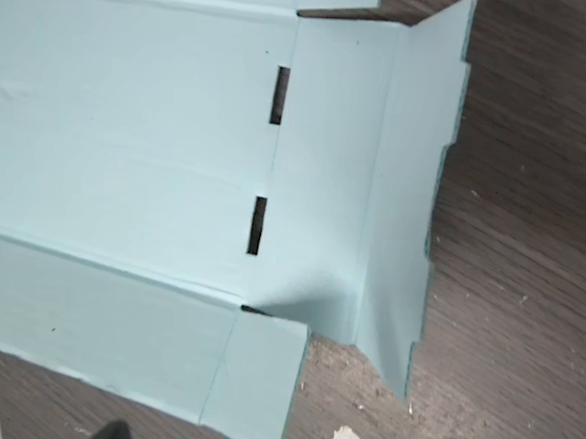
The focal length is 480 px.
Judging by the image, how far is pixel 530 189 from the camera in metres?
0.146

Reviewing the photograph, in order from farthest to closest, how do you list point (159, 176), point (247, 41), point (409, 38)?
1. point (159, 176)
2. point (247, 41)
3. point (409, 38)

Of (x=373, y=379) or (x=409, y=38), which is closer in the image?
(x=409, y=38)

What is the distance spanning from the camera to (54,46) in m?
0.214

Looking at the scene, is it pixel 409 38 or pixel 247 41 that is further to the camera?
pixel 247 41

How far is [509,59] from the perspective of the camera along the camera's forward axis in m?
0.142

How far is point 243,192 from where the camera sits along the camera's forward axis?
0.187 m

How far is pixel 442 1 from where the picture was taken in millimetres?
148

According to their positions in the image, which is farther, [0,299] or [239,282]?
[0,299]

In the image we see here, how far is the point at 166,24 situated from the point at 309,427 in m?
0.156

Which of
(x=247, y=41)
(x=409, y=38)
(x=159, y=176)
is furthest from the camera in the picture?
(x=159, y=176)

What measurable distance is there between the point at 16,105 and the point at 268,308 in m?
0.140

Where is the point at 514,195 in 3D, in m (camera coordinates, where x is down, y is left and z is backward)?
(-0.007, -0.073, -0.148)

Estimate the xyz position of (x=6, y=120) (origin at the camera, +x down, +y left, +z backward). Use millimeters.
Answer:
(-42, 122, -230)

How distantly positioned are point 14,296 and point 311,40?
0.150 m

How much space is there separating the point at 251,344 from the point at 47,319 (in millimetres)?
86

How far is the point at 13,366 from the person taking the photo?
0.822ft

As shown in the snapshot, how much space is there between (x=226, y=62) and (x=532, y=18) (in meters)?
0.110

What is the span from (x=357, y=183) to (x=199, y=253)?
69mm

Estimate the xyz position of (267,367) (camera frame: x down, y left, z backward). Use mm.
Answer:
(42, 6, -157)

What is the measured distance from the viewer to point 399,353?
0.399ft

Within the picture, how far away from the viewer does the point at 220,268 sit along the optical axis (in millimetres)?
194

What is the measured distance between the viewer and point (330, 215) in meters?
0.174
